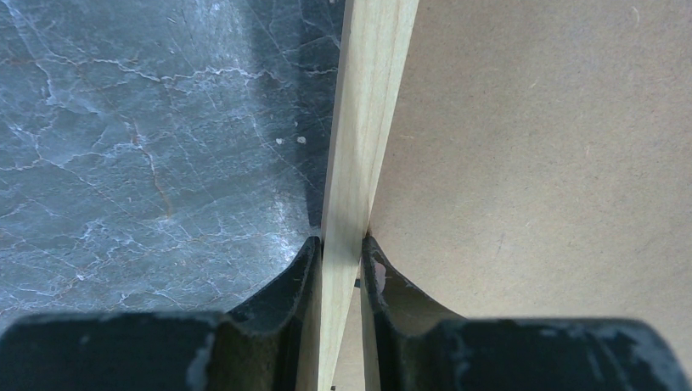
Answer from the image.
What's the depth of pixel (340, 86) in this frame? -> 0.107 m.
Which is at a greater distance from the camera, pixel (631, 292) or pixel (73, 142)? -> Pixel (631, 292).
does pixel (677, 234) exceed 0.069 m in distance from the camera
(Y/N) -> Y.
Q: distance between pixel (73, 142) and pixel (677, 234)? -> 0.246 m.
What depth does the camera see pixel (524, 287) at? -> 0.185 m.
How far from the camera would you say pixel (256, 129) is? -> 0.119 m.
From the camera, how far is pixel (36, 72)? -> 0.101 m.
